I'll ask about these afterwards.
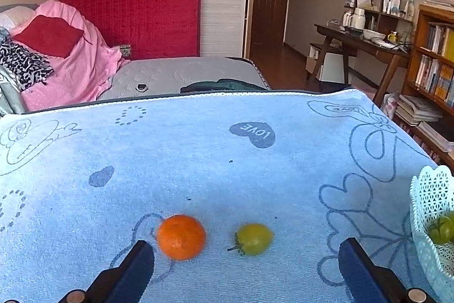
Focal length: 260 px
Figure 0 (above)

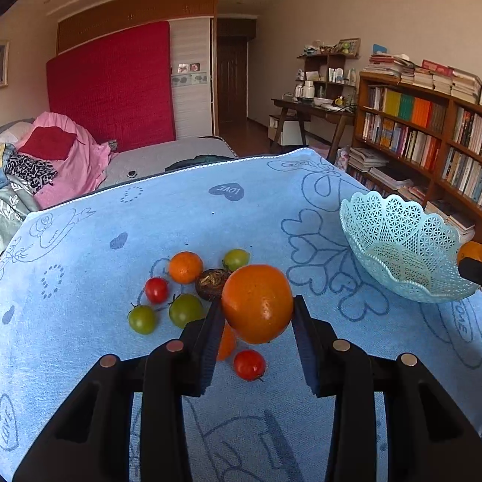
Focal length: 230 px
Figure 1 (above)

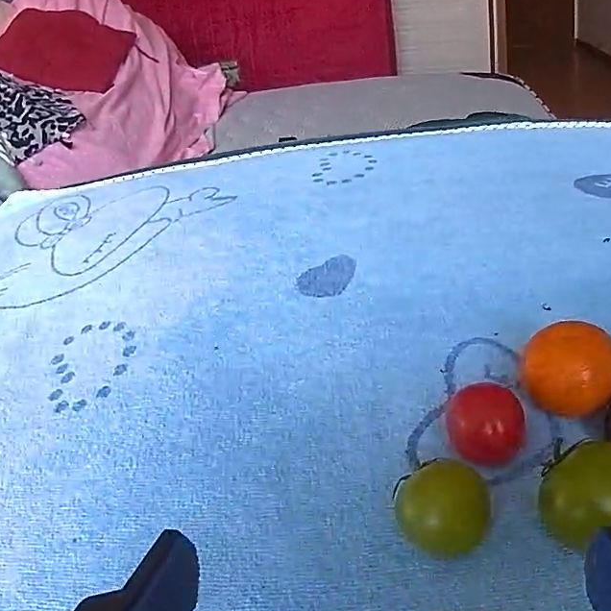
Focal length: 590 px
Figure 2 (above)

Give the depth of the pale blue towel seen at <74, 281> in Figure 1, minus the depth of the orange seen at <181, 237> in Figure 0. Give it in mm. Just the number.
44
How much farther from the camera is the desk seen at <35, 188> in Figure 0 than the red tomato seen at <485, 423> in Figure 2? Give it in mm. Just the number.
45
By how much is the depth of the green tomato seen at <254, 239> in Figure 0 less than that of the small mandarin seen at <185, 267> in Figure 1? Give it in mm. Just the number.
32
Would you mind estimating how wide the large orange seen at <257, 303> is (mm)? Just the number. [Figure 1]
35
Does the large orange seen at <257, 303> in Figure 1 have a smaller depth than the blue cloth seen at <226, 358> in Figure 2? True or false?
True
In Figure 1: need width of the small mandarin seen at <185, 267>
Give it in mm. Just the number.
37
